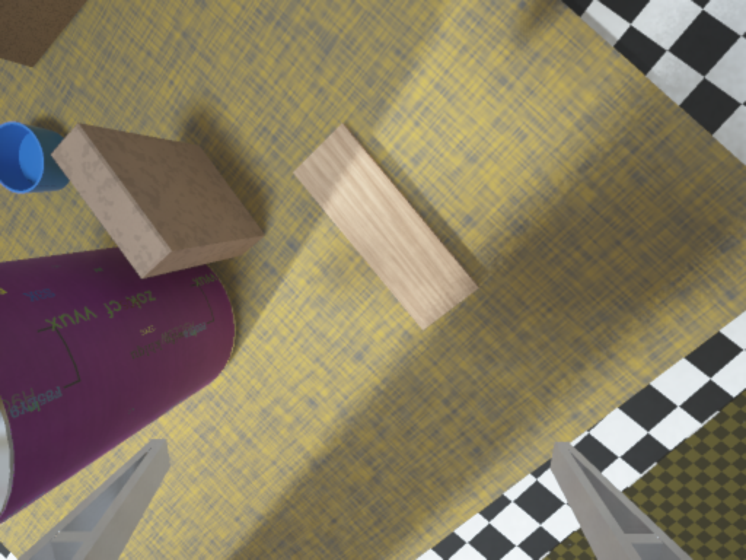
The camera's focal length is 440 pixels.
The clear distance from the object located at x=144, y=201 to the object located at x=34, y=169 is 0.057 m.
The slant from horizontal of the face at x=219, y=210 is 90°.
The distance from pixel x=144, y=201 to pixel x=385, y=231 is 0.086 m.
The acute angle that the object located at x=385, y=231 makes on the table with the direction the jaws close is 48°.
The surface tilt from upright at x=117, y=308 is 0°.
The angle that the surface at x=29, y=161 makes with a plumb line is 90°.
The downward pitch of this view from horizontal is 73°.
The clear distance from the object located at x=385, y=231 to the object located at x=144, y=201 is 0.029 m.
